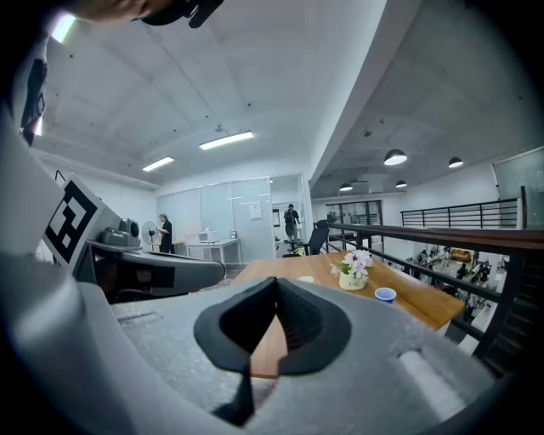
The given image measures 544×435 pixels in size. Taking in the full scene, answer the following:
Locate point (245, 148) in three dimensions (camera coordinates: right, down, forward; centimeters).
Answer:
(-84.6, -190.6, 343.7)

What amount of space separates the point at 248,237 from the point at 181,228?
7.896 feet

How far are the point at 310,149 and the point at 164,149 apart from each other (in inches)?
175.65

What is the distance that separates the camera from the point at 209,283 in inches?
4.48

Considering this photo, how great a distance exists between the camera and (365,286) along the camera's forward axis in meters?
0.51

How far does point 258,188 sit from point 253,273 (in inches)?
115.37

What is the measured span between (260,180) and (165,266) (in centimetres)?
363.0

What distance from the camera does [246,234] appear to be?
349.1 centimetres

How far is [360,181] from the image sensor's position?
4854mm

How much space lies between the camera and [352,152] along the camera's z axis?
3681mm

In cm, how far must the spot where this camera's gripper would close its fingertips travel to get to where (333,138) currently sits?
199.9

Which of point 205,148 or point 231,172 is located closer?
point 205,148

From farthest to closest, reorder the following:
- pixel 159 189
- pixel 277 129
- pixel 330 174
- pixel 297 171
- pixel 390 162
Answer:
pixel 330 174, pixel 159 189, pixel 297 171, pixel 277 129, pixel 390 162

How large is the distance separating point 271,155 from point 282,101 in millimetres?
1548

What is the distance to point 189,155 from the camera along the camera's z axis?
3.48m

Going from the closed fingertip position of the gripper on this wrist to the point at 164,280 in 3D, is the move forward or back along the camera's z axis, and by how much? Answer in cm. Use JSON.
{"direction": "back", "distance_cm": 2.6}

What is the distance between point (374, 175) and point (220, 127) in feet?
19.62

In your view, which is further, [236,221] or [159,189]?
[159,189]

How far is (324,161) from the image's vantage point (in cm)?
231.3

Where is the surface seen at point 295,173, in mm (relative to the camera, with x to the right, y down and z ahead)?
(582, -1123, 3465)

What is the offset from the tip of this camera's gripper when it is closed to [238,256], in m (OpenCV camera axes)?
(-1.004, 1.132, 3.331)

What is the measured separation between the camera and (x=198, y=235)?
2.90 metres

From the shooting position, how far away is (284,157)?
138.24 inches

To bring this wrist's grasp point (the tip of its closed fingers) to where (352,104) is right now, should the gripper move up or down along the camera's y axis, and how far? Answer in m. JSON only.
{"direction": "up", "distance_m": 1.140}

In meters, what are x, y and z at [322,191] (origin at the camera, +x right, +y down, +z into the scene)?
(2.062, -0.963, 5.278)

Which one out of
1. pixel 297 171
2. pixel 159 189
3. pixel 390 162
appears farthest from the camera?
pixel 159 189

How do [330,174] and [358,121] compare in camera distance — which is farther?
[330,174]
